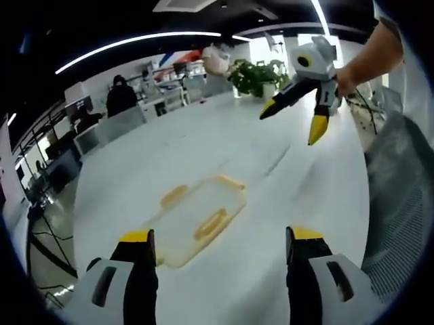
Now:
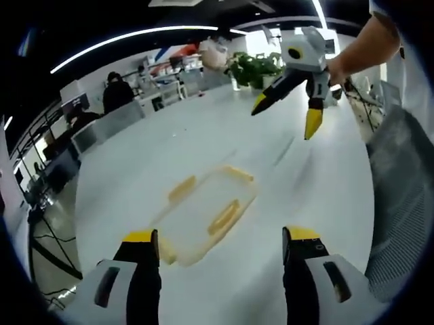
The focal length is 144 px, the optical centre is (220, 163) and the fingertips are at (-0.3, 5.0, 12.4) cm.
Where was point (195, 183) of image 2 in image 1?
[187, 190]
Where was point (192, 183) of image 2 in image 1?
[183, 190]
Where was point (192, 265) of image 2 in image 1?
[180, 268]
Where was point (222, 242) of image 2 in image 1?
[208, 248]
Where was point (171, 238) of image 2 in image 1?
[160, 242]
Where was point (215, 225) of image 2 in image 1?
[202, 231]
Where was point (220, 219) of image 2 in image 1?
[205, 225]
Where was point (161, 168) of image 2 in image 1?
[157, 174]
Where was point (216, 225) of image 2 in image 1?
[202, 232]
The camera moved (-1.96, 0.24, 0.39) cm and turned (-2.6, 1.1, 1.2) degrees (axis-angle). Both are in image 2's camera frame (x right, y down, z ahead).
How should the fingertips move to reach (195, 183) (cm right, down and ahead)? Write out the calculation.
In image 1: (187, 190)
Lens distortion: small
With the camera's turn undone = (187, 190) rotated by (2.6, -1.1, -1.2) degrees = (185, 184)
Shift in x = 185 - 195 = -10 px
Pixels from centre = 185 - 220 = -35 px
Depth = (focal length × move right - pixels from centre × move ahead) / shift = (144 × (-1.96) - (-35) × 0.39) / (-10) = (-282.24 - (-13.65)) / (-10) = -268.59 / (-10) = 26.9 cm
Right of the camera = (x - centre x) × depth / focal length = (195 - 220) × 26.9 / 144 = -4.7 cm
Down from the camera = (y - centre y) × depth / focal length = (183 - 163) × 26.9 / 144 = 3.7 cm
Offset = (right, down, depth) - fingertips = (-4.7, 3.7, 26.9) - (-0.3, 5.0, 12.4) = (-4.4, -1.3, 14.5) cm
Between the fingers? no
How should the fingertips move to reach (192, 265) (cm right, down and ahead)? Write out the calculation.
In image 1: (180, 268)
Lens distortion: too large to triangulate
Depth ≈ 15.2 cm
Right of the camera ≈ -3.6 cm
Down from the camera ≈ 13.4 cm
Offset = (right, down, depth) - fingertips = (-3.6, 13.4, 15.2) - (-0.3, 5.0, 12.4) = (-3.3, 8.4, 2.8) cm
Between the fingers? no
